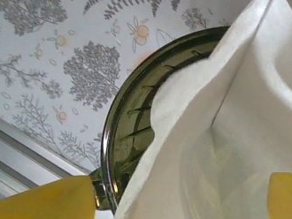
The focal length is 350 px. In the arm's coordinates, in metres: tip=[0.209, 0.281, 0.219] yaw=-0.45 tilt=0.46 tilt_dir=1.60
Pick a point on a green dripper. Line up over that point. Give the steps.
Green dripper: at (123, 139)
Going straight down, the gripper lands at: (232, 92)
Offset right in the image ≈ -0.032 m
Offset up in the image ≈ 0.002 m
Image right, in the arm's axes = (cos(yaw), sin(yaw)) = (cos(-0.45), sin(-0.45)) = (0.900, -0.435)
Image up, in the arm's axes = (-sin(yaw), cos(yaw)) = (0.435, 0.900)
Move = offset right × image right + offset up × image up = -0.032 × (0.900, -0.435) + 0.002 × (0.435, 0.900) = (-0.028, 0.016) m
New position = tip + move = (0.209, 0.281) + (-0.028, 0.016) = (0.181, 0.297) m
Length of the move = √((-0.028)² + 0.016²) = 0.032 m
Already lined up (within 0.02 m)? 0.032 ≥ 0.02, so no
